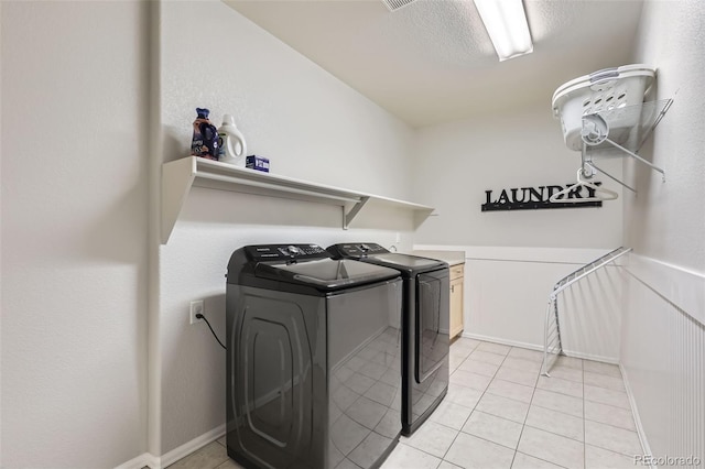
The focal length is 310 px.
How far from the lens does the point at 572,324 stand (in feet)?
10.0

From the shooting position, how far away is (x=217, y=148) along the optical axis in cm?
161

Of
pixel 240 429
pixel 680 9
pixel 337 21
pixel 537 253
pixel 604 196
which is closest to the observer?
pixel 680 9

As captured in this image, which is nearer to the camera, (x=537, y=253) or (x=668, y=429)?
(x=668, y=429)

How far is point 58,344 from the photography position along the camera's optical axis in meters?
1.33

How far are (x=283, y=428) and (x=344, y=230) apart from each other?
1673 millimetres

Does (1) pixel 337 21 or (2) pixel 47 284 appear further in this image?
(1) pixel 337 21

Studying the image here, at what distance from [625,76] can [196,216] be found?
234cm

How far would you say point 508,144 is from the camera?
3434mm

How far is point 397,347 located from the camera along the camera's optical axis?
1740 mm

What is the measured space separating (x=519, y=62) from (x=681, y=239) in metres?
1.92

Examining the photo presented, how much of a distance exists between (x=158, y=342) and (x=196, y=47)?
159cm

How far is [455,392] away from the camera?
236 cm

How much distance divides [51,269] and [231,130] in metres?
1.00

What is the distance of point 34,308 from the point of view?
1.28 meters

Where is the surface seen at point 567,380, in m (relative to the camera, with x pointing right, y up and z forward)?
(1.75, -1.19, 2.56)

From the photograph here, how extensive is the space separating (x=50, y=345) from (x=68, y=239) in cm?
44

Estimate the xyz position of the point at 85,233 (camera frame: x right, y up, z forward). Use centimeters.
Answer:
(-120, 0, 141)

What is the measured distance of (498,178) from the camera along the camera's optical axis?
11.5 feet

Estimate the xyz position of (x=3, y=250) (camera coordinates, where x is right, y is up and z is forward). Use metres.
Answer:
(-1.34, -0.06, 1.21)

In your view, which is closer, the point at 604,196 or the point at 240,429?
the point at 240,429

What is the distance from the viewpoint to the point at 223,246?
1.86 m

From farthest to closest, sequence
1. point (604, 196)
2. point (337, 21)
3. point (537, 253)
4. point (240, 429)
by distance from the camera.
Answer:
point (537, 253)
point (604, 196)
point (337, 21)
point (240, 429)
